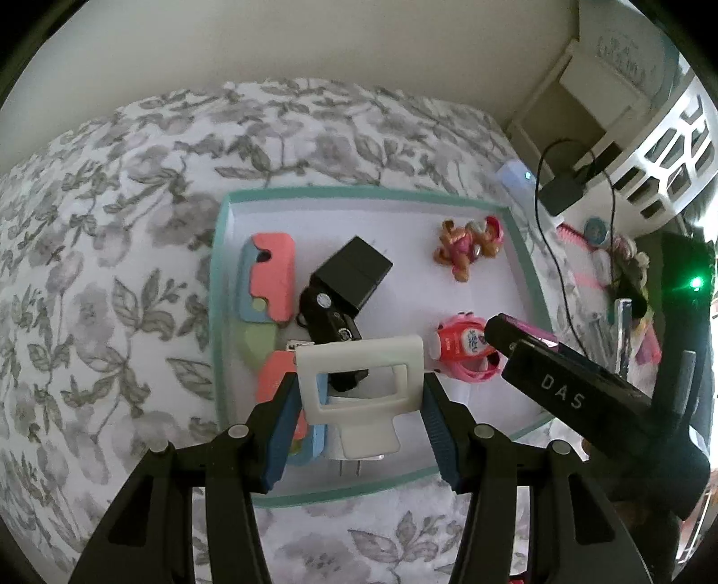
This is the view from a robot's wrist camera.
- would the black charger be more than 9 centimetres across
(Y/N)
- N
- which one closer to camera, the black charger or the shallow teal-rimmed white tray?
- the black charger
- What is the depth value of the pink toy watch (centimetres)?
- around 18.8 centimetres
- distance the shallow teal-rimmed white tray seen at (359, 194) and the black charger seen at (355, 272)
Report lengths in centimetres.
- around 8.2 centimetres
